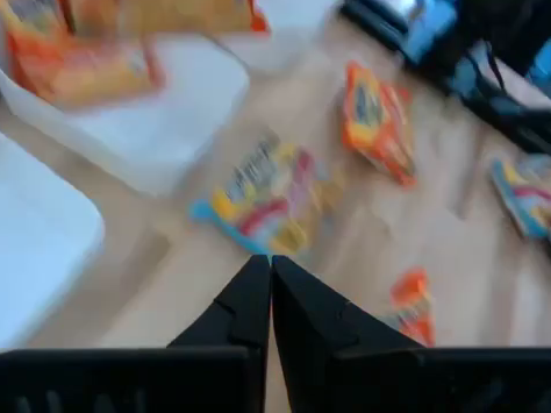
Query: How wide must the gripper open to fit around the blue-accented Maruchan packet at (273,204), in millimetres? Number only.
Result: 102
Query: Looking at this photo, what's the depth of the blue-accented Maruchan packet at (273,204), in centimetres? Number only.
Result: 35.5
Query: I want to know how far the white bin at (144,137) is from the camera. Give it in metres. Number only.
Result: 0.376
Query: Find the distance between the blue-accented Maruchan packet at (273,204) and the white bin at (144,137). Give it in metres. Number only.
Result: 0.145
